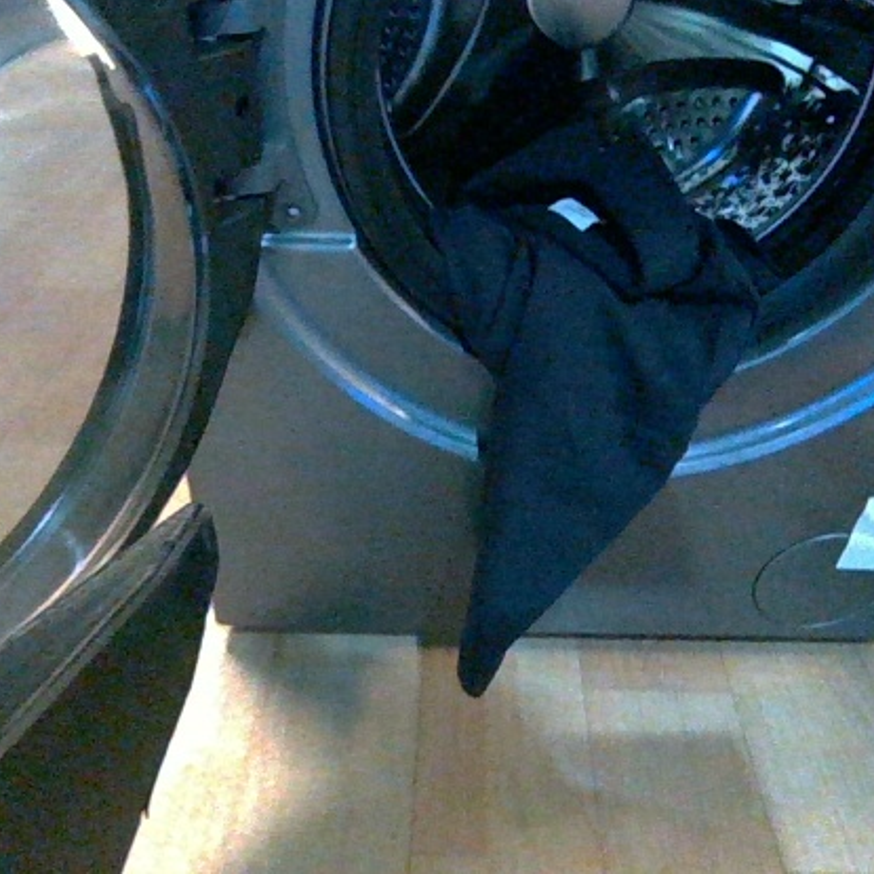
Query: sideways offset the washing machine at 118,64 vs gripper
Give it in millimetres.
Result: 141 left
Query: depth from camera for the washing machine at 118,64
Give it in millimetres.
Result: 311
